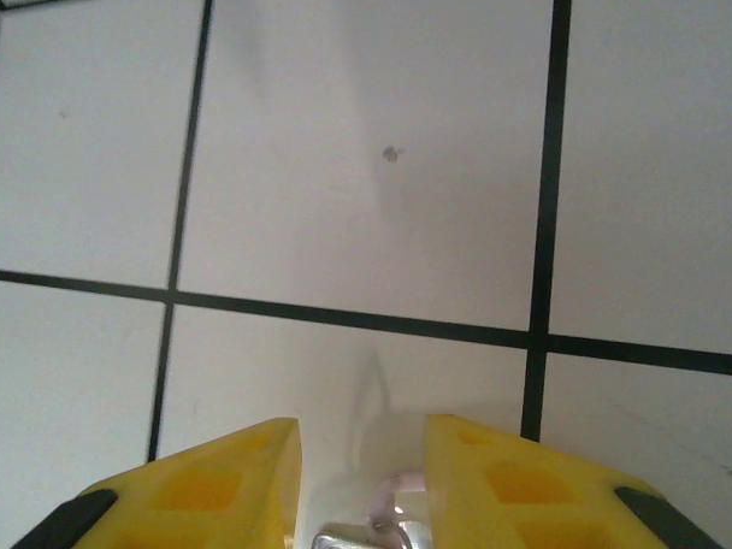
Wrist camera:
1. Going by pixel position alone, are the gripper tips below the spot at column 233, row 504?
no
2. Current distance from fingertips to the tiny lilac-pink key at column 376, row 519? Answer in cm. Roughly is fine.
3
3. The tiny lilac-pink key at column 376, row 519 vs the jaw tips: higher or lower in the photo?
lower
